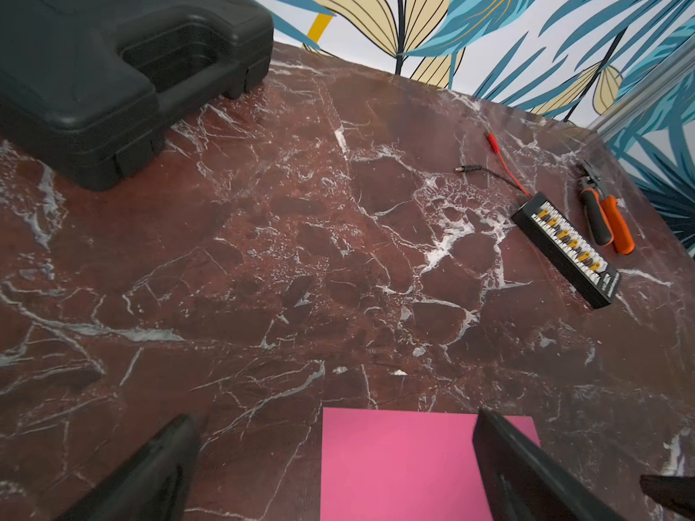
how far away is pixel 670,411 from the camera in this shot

About 334 millimeters from the camera.

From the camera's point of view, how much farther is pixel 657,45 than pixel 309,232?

298 millimeters, approximately.

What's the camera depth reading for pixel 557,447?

259 millimeters from the camera.

